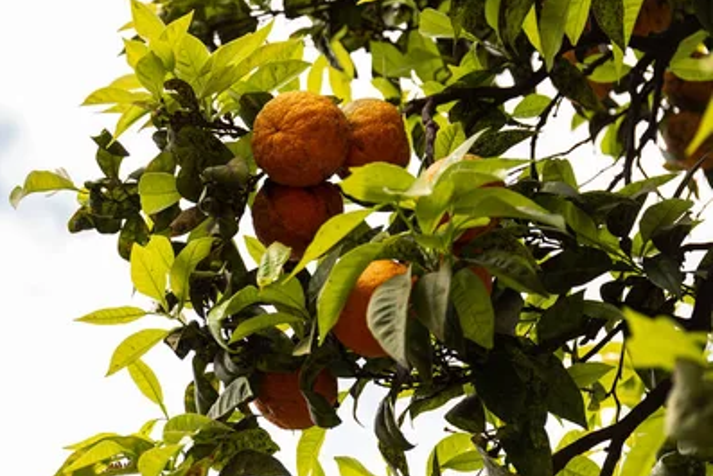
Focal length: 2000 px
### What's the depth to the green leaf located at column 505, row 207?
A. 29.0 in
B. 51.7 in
B. 51.7 in

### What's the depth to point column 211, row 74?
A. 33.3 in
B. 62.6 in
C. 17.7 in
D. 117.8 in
B. 62.6 in

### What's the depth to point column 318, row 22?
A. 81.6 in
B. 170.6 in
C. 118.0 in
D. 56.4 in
A. 81.6 in

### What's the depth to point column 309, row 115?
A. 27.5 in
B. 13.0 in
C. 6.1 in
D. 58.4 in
D. 58.4 in

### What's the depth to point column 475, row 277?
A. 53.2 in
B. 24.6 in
A. 53.2 in

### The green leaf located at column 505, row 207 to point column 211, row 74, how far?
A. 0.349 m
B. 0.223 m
A. 0.349 m

